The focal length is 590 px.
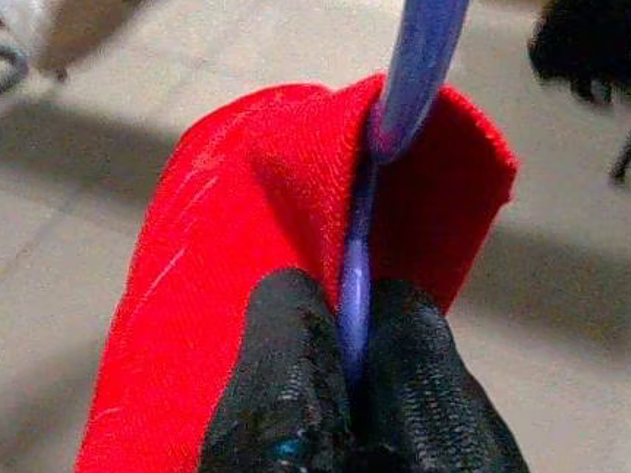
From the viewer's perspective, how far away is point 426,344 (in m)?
0.07

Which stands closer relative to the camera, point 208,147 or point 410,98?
point 410,98

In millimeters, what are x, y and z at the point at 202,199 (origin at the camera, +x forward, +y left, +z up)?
(144, 28, 9)

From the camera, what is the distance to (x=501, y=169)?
9.0cm

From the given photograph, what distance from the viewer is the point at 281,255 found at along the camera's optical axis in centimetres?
10.6

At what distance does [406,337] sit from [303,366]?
0.050ft

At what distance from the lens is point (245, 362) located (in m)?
0.07

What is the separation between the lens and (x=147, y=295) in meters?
0.14

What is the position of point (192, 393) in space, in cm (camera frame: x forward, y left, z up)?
(10.0, 2.1, -2.7)

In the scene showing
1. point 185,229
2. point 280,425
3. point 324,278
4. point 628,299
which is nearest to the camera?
point 280,425

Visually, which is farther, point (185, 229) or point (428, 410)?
point (185, 229)

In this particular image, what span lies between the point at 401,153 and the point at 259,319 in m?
0.03

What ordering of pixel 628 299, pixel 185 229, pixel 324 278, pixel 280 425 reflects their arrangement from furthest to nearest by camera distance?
pixel 628 299, pixel 185 229, pixel 324 278, pixel 280 425

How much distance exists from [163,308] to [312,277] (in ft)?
0.17

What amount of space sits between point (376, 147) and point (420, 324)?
2.3cm

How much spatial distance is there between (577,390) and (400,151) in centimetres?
92.7

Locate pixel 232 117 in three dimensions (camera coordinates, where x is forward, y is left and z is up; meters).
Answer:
(0.169, 0.024, 0.034)

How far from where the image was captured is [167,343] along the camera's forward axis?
116 mm

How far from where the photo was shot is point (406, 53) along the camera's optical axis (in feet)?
0.23

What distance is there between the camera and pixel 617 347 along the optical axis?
36.32 inches

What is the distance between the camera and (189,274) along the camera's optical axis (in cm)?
12.7

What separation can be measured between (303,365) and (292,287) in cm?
1.7
